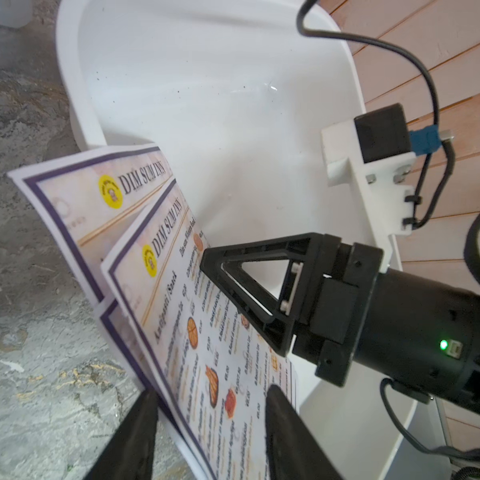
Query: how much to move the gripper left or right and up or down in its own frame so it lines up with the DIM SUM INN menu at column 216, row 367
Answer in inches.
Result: 0.1 in right; 1.4 in down
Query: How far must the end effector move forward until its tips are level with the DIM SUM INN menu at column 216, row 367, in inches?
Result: approx. 1.7 in
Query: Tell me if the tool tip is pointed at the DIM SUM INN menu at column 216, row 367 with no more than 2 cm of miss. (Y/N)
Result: N
